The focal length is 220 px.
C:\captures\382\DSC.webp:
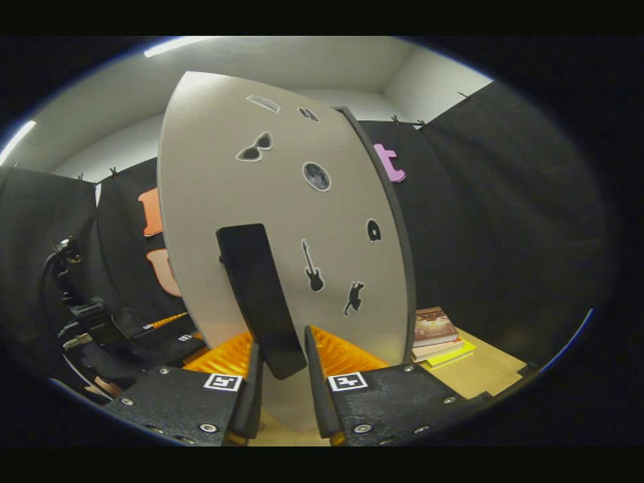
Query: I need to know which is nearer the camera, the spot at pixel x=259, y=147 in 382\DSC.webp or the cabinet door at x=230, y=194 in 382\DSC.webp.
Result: The cabinet door at x=230, y=194 in 382\DSC.webp
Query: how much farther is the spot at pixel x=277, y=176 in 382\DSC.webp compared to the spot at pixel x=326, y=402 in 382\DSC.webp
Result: Approximately 10.9cm
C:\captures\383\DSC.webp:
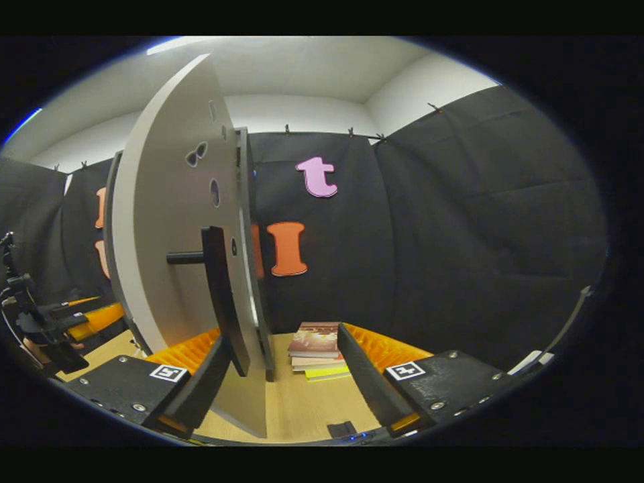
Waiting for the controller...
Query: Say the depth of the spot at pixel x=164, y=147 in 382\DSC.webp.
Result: Approximately 9.9cm
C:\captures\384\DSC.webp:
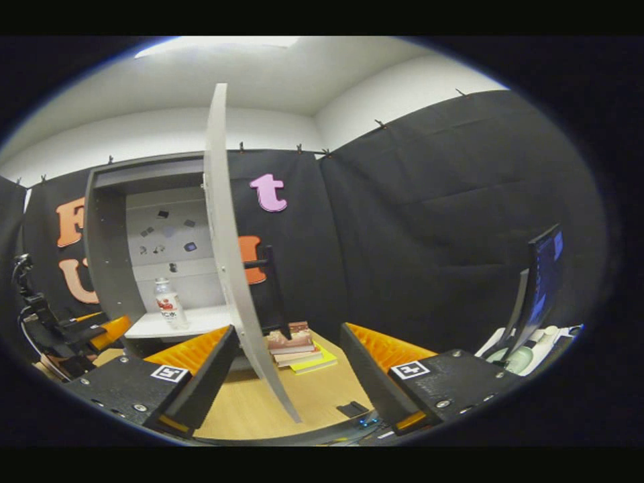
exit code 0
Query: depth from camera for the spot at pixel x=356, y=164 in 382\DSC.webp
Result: Approximately 26.3cm
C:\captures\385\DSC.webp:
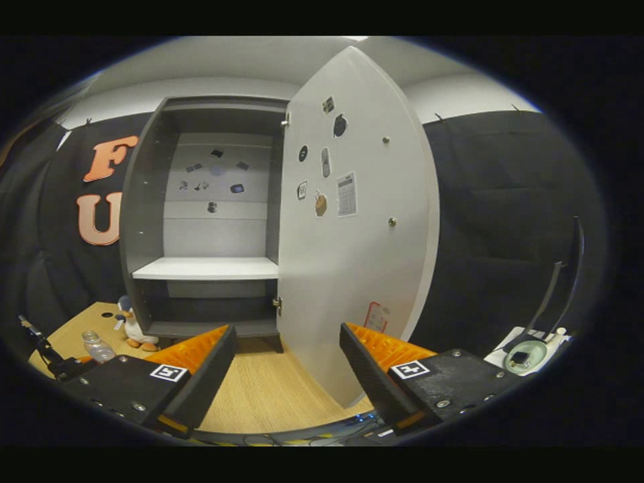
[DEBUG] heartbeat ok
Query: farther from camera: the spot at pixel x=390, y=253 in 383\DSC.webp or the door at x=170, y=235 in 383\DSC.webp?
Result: The spot at pixel x=390, y=253 in 383\DSC.webp
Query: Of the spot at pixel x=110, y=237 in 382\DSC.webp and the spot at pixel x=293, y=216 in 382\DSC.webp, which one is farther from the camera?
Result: The spot at pixel x=110, y=237 in 382\DSC.webp
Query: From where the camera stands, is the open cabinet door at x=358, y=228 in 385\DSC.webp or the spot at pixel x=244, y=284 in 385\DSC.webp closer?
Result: The open cabinet door at x=358, y=228 in 385\DSC.webp
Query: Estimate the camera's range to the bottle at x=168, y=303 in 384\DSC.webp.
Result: Approximately 50.6cm
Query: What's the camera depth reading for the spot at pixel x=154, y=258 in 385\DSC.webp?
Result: Approximately 58.9cm
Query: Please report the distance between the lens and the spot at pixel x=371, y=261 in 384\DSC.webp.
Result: Approximately 118.3cm
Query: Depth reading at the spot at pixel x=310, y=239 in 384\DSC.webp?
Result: Approximately 121.2cm
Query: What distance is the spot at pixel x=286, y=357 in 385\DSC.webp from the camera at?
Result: Approximately 56.2cm
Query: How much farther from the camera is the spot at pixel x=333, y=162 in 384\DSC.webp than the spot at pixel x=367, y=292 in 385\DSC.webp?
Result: 104.5cm
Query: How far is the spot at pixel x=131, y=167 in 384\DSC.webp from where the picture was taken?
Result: Approximately 45.5cm
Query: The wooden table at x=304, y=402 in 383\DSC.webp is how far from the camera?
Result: Approximately 47.2cm
